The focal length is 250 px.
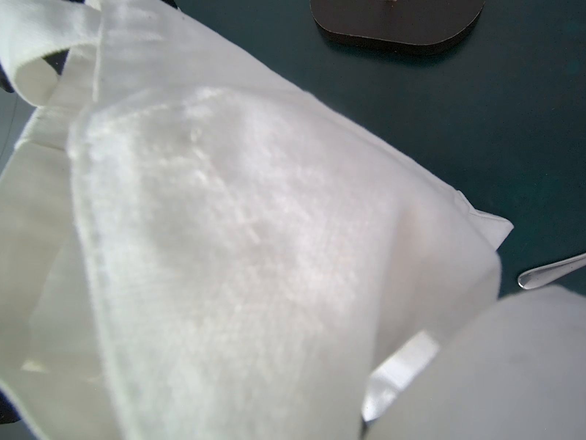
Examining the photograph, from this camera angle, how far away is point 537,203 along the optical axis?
0.780ft

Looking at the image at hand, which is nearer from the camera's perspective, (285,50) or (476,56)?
(476,56)

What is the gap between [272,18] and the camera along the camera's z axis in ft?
1.27

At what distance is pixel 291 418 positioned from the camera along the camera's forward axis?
6.1cm

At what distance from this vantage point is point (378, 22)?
302mm

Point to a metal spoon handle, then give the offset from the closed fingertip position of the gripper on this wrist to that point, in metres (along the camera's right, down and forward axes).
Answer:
(585, 255), offset (0.274, -0.017, 0.125)

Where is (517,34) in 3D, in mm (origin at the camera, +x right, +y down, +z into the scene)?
(256, -197, 258)

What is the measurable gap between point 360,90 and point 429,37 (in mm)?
92

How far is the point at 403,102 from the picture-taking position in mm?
297

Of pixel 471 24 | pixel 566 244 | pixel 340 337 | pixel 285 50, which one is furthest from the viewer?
pixel 285 50

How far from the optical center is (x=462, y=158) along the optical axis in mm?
267

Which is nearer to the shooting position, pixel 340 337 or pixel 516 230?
pixel 340 337

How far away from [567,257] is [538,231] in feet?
0.11

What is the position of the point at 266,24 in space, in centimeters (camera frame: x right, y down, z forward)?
(-4.0, -28.6, 38.9)

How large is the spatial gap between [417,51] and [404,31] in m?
0.03

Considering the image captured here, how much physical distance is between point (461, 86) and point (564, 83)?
9.7 centimetres

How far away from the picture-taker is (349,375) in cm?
6.6

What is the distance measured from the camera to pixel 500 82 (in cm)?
26.0
